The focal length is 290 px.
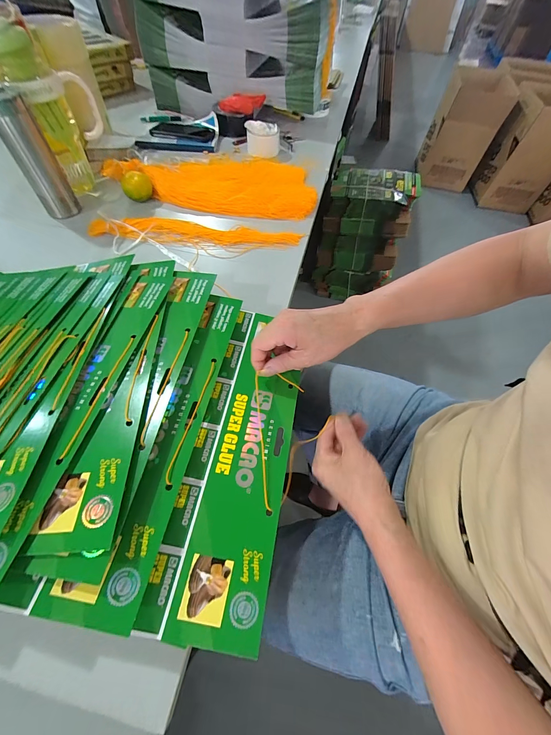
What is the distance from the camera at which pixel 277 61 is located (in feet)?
2.44

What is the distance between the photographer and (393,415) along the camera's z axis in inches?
18.66

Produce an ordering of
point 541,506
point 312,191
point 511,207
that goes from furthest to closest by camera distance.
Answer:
1. point 511,207
2. point 312,191
3. point 541,506

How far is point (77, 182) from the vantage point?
0.62 m

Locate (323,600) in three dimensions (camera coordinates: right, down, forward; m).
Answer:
(0.059, 0.289, 0.360)

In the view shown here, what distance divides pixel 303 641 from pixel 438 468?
273mm

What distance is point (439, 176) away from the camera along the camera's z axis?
1.95 metres

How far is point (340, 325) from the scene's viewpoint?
315 millimetres

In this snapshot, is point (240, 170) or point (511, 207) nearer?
point (240, 170)

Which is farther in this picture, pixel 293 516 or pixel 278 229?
pixel 293 516

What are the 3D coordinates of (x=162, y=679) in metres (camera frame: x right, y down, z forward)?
(-0.098, 0.268, 0.249)

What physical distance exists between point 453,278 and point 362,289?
115.0cm

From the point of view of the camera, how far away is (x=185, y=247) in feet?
1.82

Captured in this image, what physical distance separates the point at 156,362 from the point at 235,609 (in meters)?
0.25

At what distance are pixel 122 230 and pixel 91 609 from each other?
0.58 meters

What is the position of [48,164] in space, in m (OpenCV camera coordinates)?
(-0.409, -0.365, 0.522)

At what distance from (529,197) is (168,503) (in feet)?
8.38

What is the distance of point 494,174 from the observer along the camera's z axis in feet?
5.92

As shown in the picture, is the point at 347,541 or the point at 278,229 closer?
the point at 347,541

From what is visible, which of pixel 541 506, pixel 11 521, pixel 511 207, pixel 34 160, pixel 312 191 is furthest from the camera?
pixel 511 207

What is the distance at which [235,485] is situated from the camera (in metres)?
0.30

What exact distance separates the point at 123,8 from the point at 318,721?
7.682ft

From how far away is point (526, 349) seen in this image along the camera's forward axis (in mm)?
1213
